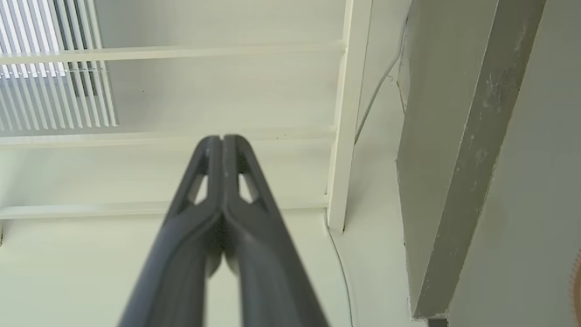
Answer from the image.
> How far is point (3, 301) from me, looking through this camera? Tell me briefly.
Looks like 96.6 centimeters.
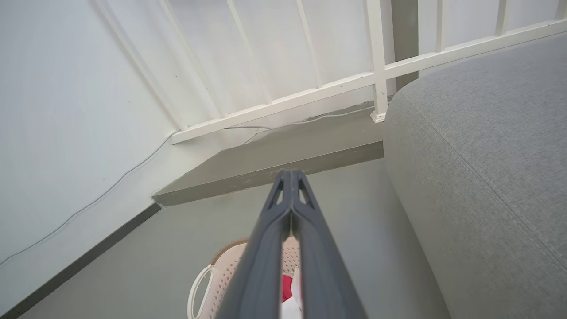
> How far is point (100, 268) from me, looking through this camera? Tell me briefly.
Looks like 80.2 centimeters.
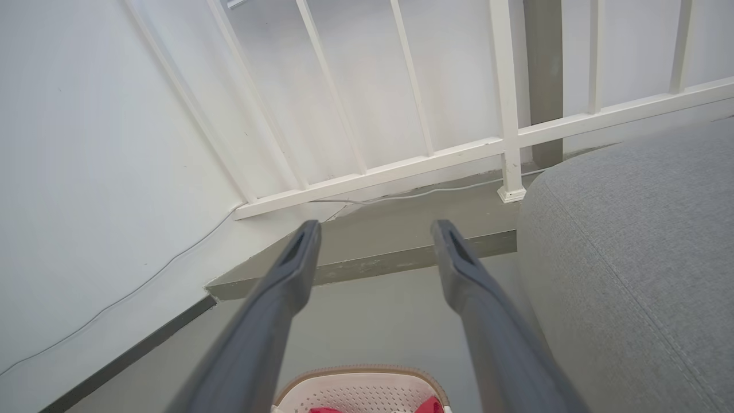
> How far is point (508, 42) from me, looking through this camera? Tell me briefly.
Looks like 60.3 centimeters.
